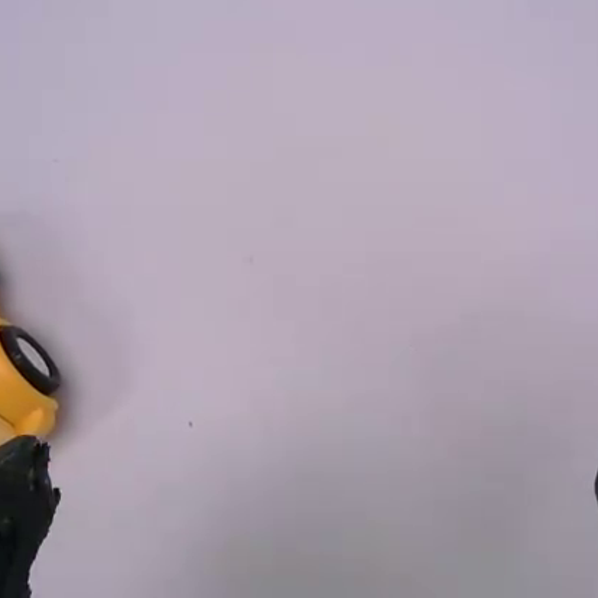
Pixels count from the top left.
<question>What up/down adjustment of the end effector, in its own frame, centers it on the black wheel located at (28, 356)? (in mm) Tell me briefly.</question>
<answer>It's 36 millimeters down in the gripper's frame.</answer>
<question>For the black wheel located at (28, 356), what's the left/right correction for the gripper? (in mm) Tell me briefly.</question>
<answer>I'd say 97 millimeters left.</answer>
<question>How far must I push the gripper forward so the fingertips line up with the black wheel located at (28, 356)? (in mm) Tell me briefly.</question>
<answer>81 millimeters more.</answer>
